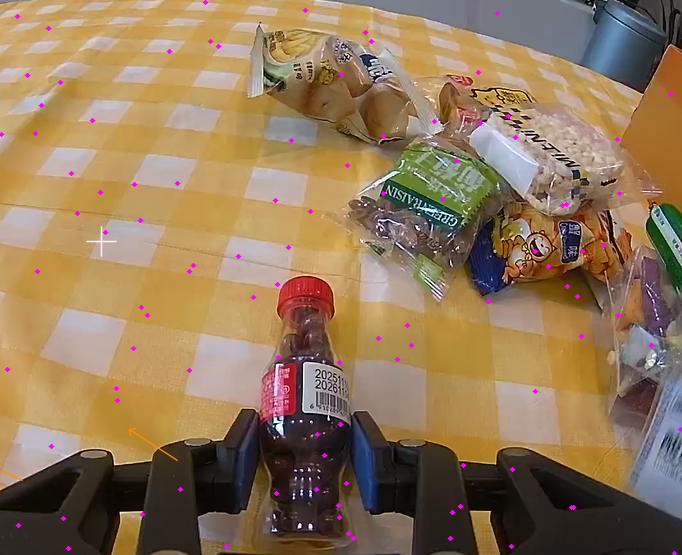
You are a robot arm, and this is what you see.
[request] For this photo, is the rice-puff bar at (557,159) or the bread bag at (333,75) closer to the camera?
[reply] the rice-puff bar
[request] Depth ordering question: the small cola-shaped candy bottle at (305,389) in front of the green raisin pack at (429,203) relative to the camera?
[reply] yes
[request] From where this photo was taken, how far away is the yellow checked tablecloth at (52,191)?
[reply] about 224 mm
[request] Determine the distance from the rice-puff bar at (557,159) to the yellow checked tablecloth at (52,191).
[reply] about 261 mm
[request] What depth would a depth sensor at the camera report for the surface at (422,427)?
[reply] about 177 mm
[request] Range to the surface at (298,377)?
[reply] about 142 mm
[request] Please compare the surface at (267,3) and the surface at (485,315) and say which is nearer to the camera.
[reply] the surface at (485,315)
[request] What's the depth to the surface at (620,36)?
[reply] about 1234 mm
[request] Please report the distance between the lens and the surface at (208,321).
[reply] about 191 mm
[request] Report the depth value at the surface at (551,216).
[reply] about 217 mm
